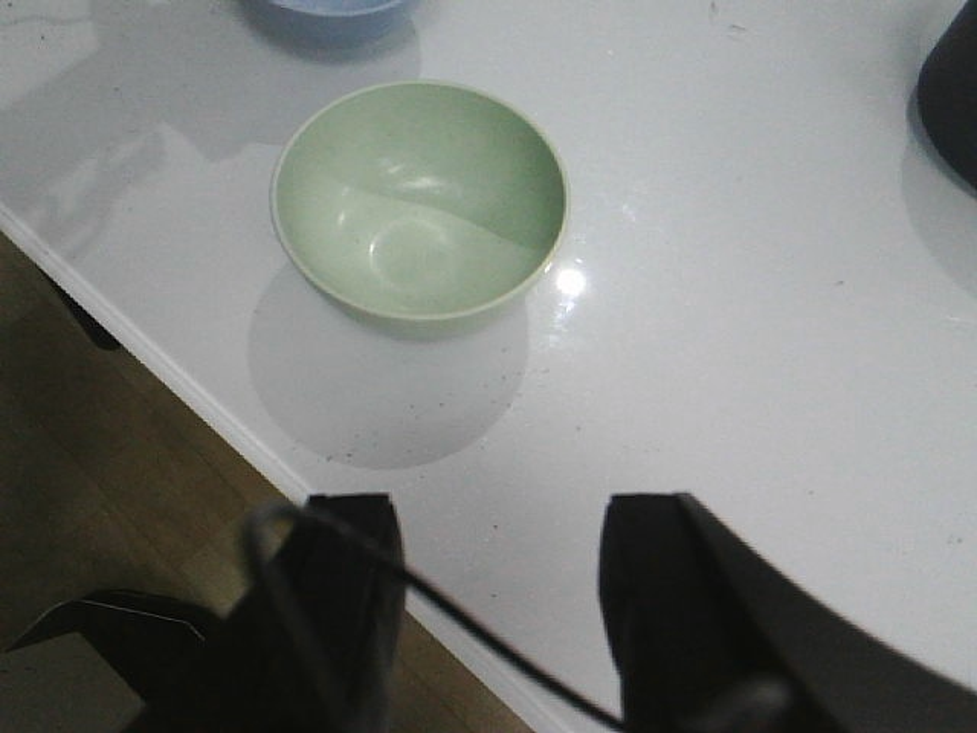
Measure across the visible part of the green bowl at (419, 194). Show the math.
Real size ~ 12.8 cm
Edge pixels: (272, 203), (565, 203)
Size in pixels = 565 - 272 = 293 px
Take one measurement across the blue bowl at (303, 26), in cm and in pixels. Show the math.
Real size ~ 7.8 cm
Edge pixels: (267, 23), (403, 23)
Size in pixels = 403 - 267 = 136 px
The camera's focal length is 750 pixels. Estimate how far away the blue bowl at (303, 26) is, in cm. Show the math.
Depth = focal length * real size / size in pixels = 750 * 7.8 / 136 = 43.0 cm
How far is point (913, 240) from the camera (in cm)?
42.3
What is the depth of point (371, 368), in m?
0.36
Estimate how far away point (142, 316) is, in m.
0.37
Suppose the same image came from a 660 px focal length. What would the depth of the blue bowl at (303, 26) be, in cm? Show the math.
Depth = focal length * real size / size in pixels = 660 * 7.8 / 136 = 37.9 cm
